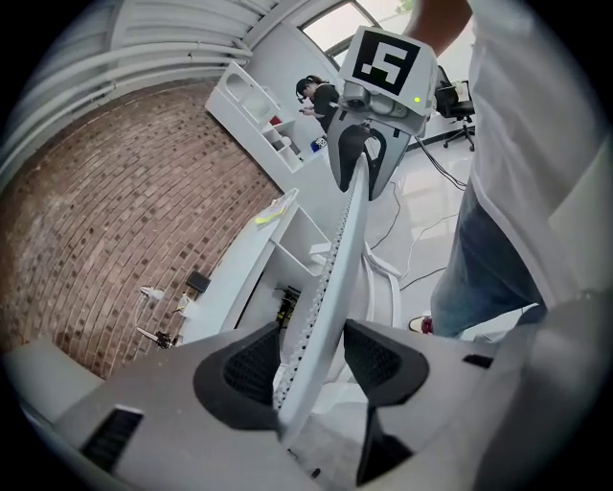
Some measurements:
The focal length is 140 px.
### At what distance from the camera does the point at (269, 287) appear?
1.110 meters.

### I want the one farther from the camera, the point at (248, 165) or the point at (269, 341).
The point at (248, 165).

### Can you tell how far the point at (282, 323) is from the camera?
1.184 meters.

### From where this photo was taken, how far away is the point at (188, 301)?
0.633 meters.

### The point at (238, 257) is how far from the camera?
0.721 meters.

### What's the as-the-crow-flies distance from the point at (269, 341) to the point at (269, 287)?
1.090 meters.

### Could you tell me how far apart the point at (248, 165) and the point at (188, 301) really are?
1.329 meters.

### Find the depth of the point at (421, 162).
1.398 meters.

